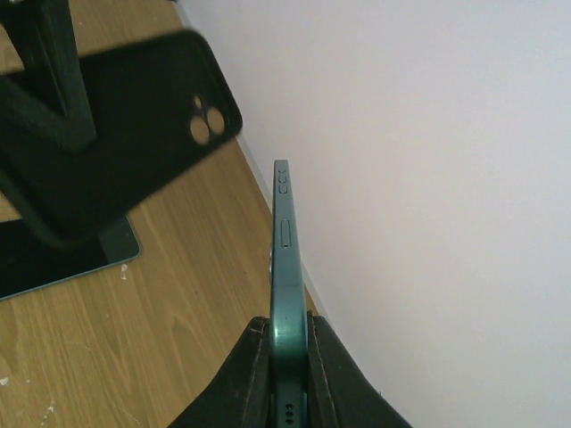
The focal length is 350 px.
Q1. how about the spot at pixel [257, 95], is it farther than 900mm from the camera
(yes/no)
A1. No

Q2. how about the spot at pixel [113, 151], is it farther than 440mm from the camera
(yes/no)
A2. No

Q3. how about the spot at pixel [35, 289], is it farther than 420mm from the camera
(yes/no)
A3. No

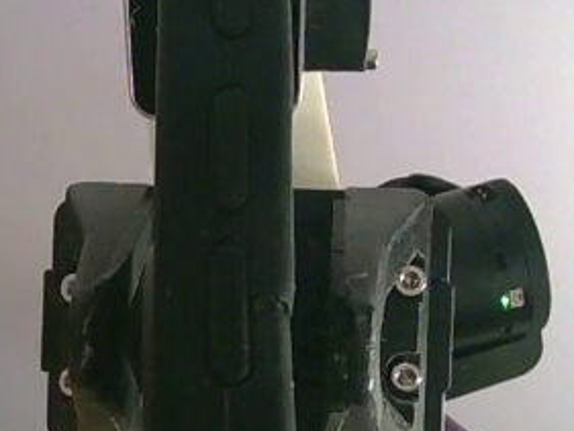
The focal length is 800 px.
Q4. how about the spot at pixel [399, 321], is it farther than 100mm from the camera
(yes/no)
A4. Yes

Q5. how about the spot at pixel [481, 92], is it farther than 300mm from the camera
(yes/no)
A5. Yes

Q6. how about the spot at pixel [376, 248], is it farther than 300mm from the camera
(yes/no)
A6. No

